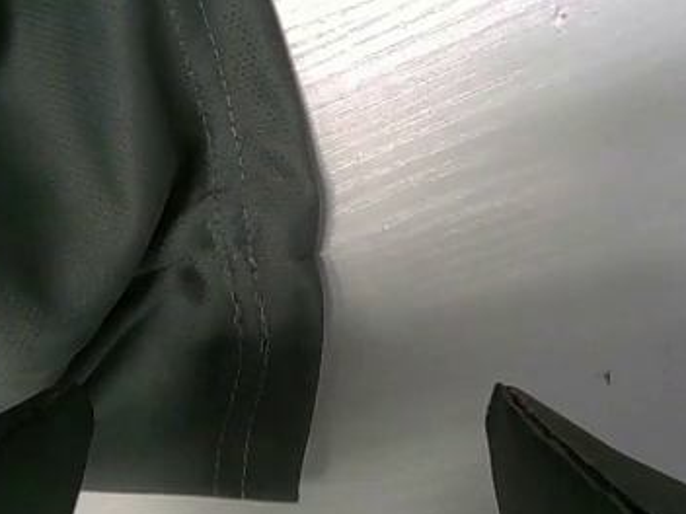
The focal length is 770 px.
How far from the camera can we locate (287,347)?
0.17m

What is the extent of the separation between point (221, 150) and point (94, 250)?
0.119 ft

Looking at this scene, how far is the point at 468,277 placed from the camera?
0.16 m

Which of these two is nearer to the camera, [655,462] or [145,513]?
[655,462]

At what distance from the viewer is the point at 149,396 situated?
0.600ft

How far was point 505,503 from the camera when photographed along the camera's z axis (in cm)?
13.8

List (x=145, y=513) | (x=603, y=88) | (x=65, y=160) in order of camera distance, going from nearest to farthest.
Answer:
1. (x=603, y=88)
2. (x=65, y=160)
3. (x=145, y=513)

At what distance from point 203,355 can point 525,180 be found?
83 mm

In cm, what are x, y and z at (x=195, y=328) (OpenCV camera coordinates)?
(-3.5, 1.7, 17.8)

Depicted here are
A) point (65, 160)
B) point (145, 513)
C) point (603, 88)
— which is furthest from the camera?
point (145, 513)

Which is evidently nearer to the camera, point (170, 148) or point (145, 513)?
point (170, 148)

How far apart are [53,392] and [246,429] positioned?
0.06 m

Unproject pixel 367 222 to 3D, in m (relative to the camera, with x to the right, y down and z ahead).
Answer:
(0.005, -0.007, 0.163)

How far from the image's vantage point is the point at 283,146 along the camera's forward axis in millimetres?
162

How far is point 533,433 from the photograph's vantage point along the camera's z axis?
12.2cm

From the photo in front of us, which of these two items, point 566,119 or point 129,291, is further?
point 129,291

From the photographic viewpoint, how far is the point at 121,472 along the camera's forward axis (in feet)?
0.62

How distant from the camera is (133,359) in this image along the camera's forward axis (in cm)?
18.1

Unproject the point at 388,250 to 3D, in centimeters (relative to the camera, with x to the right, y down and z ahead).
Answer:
(1.0, -0.1, 16.4)

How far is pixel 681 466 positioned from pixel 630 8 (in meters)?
0.10

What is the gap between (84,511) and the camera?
7.87 inches

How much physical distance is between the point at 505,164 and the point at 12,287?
4.25 inches

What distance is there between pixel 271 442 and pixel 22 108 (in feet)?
0.31
